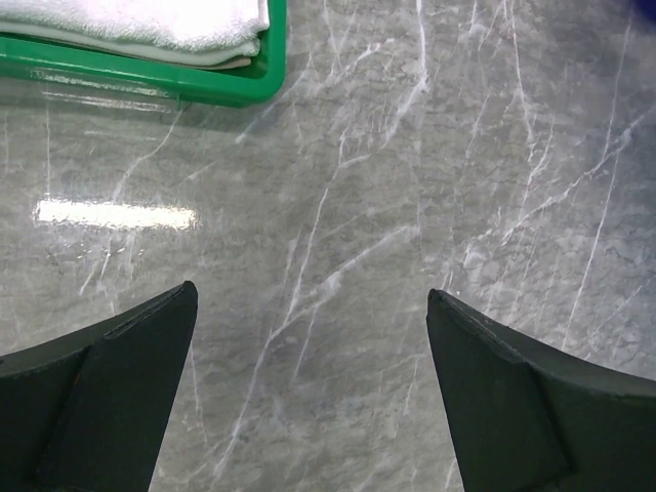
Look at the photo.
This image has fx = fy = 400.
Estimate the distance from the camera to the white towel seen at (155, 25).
Close to 234 mm.
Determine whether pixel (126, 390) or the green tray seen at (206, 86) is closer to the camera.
Pretty sure it's pixel (126, 390).
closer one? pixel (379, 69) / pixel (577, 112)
Pixel (379, 69), it seems.
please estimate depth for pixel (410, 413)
About 343 mm from the camera.
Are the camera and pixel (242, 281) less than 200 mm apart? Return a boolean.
False
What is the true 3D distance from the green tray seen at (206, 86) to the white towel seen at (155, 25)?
Roughly 46 mm in a straight line.
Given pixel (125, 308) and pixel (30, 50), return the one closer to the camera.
Pretty sure it's pixel (30, 50).
